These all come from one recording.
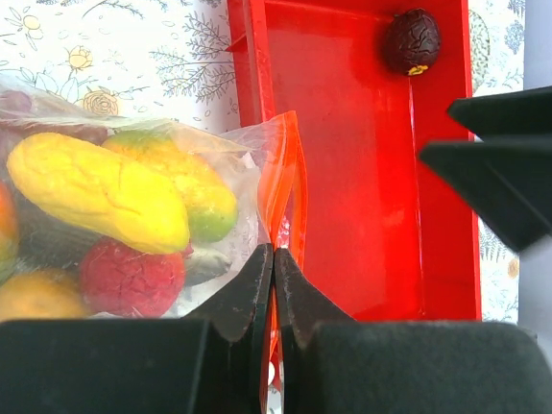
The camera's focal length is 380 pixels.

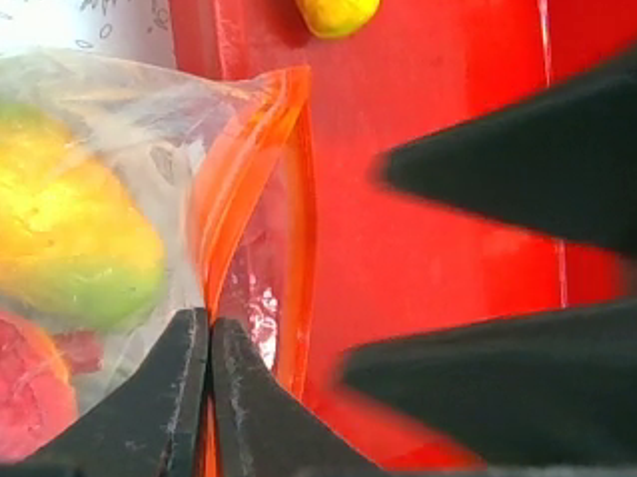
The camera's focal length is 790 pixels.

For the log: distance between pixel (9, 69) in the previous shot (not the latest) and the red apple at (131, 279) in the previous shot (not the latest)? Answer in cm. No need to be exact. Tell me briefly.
Straight line: 19 cm.

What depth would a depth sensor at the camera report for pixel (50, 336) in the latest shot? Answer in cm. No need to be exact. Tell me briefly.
Maybe 25 cm.

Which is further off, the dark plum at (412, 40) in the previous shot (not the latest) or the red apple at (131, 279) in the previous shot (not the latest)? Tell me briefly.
I think the dark plum.

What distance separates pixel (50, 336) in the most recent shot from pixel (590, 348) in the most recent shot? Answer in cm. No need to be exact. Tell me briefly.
They're about 17 cm apart.

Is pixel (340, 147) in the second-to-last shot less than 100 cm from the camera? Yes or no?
yes

